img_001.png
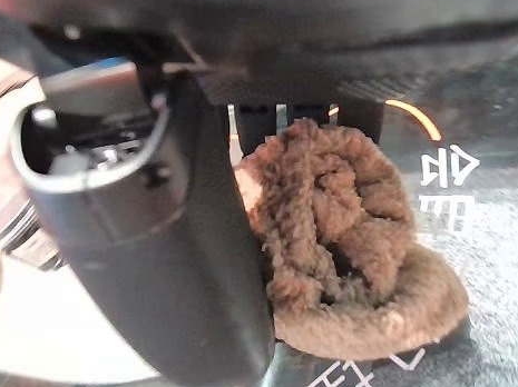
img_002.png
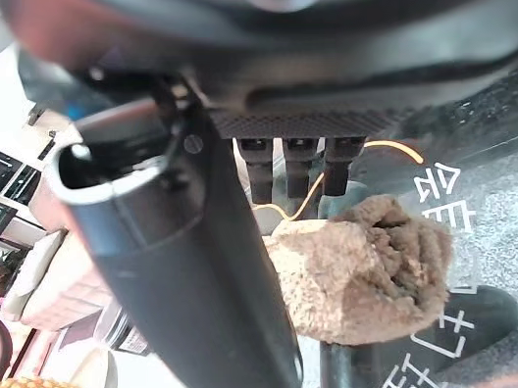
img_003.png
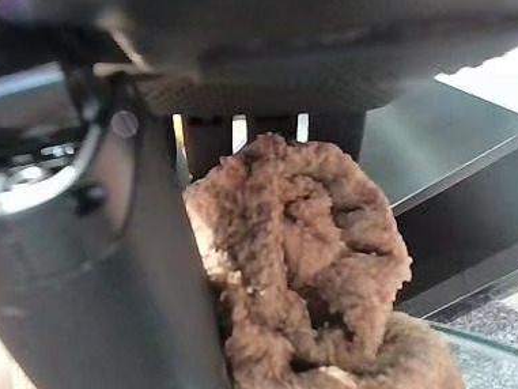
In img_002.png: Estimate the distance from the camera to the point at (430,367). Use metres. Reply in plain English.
The camera sees the point at (430,367) at a depth of 0.126m.
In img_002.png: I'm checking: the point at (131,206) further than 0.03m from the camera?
Yes
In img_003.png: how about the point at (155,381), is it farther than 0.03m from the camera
Yes
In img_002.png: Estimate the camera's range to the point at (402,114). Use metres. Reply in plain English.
The z-distance from the camera to the point at (402,114) is 0.066m.
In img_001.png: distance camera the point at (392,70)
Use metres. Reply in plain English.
The point at (392,70) is at a depth of 0.057m.
